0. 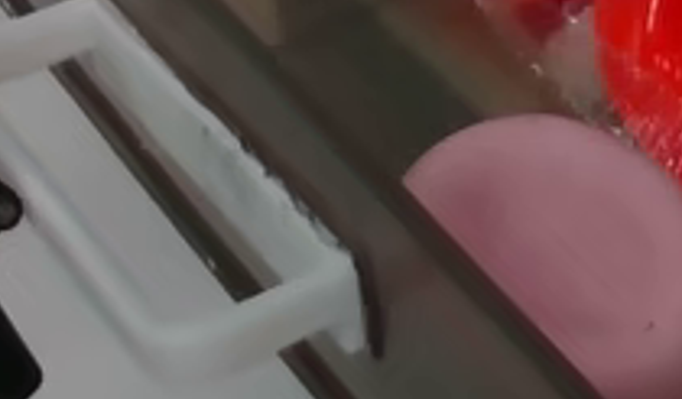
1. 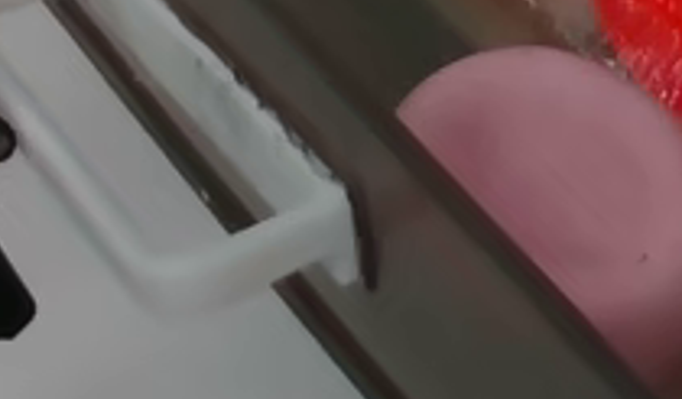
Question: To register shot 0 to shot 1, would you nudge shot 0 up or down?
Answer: Up

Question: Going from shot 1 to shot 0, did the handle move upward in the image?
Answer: No

